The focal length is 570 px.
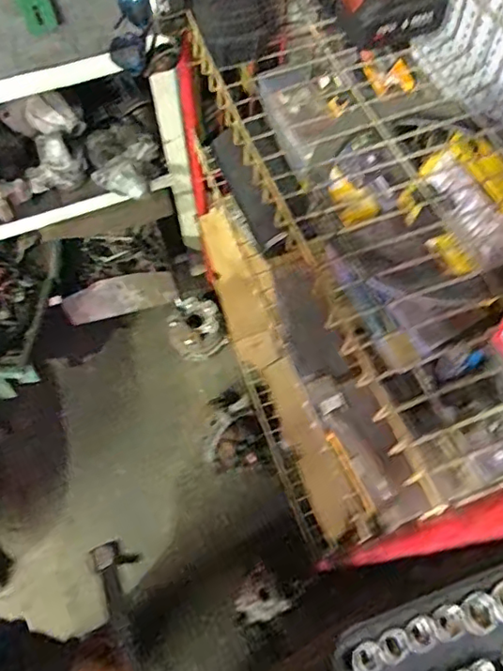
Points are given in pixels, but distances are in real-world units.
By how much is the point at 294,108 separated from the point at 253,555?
0.93 m

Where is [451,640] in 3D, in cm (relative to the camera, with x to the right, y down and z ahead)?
(21.8, 31.9, 71.2)

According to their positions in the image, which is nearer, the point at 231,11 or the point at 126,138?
the point at 231,11

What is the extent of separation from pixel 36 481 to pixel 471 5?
129.4cm

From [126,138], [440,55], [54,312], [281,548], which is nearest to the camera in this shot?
[440,55]

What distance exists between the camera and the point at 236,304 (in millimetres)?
1017

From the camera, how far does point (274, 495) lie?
132.8cm

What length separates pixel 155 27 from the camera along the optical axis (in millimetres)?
606

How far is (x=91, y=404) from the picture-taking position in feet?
4.72

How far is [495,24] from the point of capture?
0.57 metres

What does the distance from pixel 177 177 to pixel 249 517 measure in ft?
2.45

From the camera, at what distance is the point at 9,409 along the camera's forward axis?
1405mm

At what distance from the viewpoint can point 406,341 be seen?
0.70 meters

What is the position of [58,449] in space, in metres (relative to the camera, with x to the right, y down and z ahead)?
(-0.458, 0.249, 1.407)

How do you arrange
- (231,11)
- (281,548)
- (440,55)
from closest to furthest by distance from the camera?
(231,11) → (440,55) → (281,548)

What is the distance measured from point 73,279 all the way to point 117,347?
0.24 metres

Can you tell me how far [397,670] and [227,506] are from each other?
26.86 inches

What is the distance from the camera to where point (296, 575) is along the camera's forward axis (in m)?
1.24

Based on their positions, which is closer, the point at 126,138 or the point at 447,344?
the point at 447,344

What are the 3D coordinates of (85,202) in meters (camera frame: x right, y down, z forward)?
(-0.326, -0.269, 1.072)

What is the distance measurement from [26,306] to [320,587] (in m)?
0.85

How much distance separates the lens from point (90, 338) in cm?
144.8

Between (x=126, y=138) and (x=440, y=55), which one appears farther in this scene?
(x=126, y=138)
